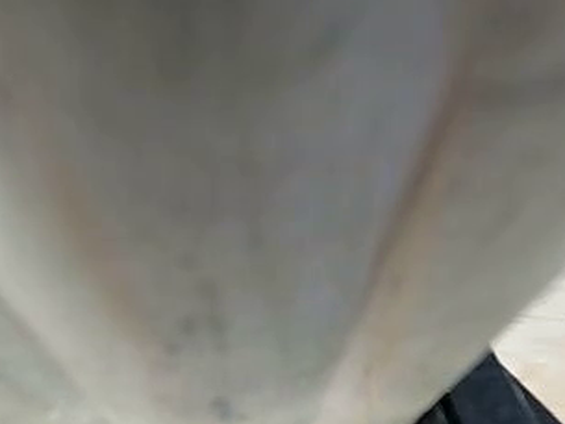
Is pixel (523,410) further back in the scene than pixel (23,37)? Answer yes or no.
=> yes
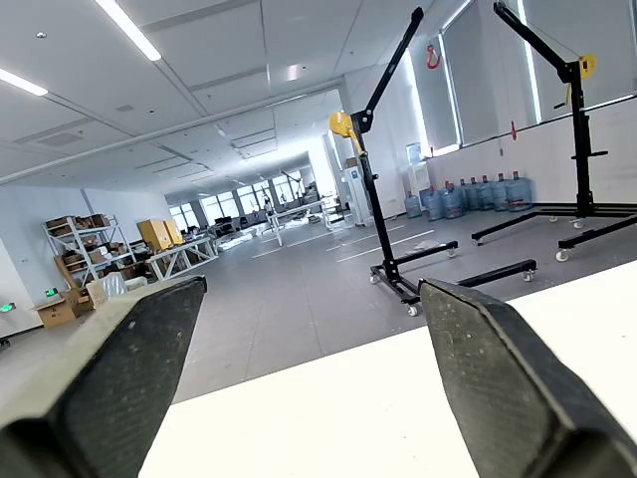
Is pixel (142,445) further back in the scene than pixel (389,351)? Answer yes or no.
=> no
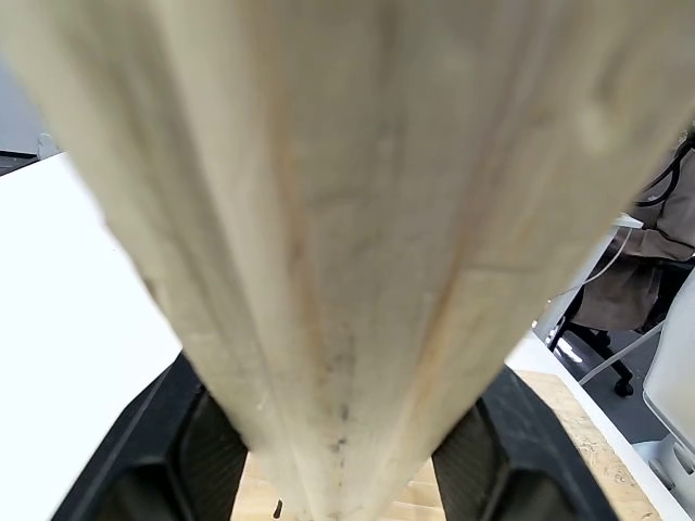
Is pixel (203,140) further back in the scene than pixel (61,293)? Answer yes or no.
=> no
